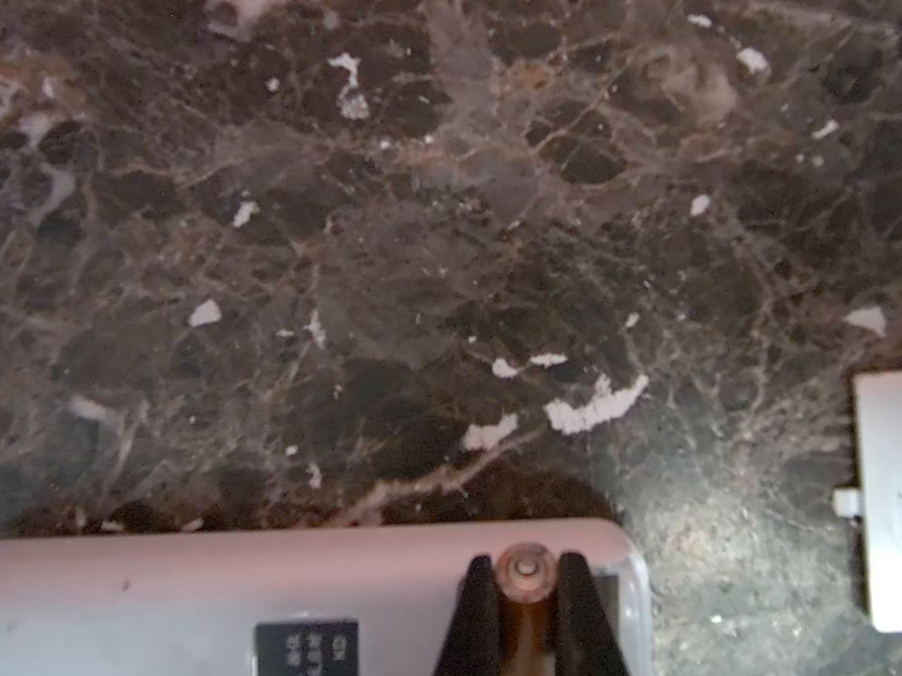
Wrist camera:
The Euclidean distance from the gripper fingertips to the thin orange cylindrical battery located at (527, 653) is 0.9 cm.
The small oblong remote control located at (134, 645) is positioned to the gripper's left.
